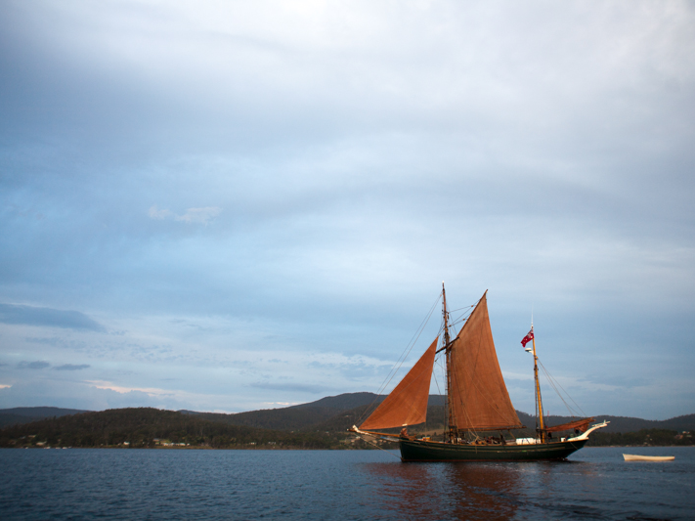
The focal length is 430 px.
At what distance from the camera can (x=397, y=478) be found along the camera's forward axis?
42.0 meters

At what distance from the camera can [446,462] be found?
181ft

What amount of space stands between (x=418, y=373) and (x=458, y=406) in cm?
881

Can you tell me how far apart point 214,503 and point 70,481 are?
2700cm

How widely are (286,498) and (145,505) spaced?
10310 mm

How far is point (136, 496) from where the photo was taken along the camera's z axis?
3470 centimetres

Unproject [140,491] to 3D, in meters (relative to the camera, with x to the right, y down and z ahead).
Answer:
(-18.63, 21.02, 38.10)

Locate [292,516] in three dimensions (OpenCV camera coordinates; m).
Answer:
(-3.25, 15.46, 25.28)

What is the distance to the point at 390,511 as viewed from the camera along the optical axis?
25.9 meters

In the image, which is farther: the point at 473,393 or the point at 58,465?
the point at 58,465

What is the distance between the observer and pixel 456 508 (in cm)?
2612

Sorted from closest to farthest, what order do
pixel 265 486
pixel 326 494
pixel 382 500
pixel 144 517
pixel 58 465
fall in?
pixel 144 517
pixel 382 500
pixel 326 494
pixel 265 486
pixel 58 465

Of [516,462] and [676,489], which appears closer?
[676,489]

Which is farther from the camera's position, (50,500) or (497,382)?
(497,382)

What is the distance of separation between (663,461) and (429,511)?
2458 inches

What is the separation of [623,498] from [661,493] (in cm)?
453

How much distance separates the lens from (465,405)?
56.1 metres

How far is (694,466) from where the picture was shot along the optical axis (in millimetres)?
56792

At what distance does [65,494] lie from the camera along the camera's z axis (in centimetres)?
3559

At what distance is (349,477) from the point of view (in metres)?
49.3

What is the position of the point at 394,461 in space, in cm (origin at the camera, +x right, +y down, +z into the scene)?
(745, 3219, 6688)

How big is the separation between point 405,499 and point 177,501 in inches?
664

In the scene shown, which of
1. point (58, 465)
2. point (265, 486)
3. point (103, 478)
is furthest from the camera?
point (58, 465)
